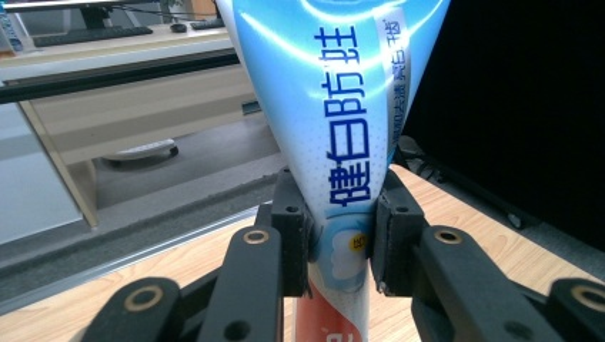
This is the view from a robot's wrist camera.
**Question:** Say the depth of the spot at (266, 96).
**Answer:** 7.8 cm

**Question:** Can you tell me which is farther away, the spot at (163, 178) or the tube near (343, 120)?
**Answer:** the spot at (163, 178)

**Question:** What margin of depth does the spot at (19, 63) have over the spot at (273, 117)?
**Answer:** 94.6 cm

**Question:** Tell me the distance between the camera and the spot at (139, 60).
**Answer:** 118.8 cm

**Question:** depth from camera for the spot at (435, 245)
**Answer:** 6.8 cm

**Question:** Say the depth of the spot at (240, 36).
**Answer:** 7.4 cm

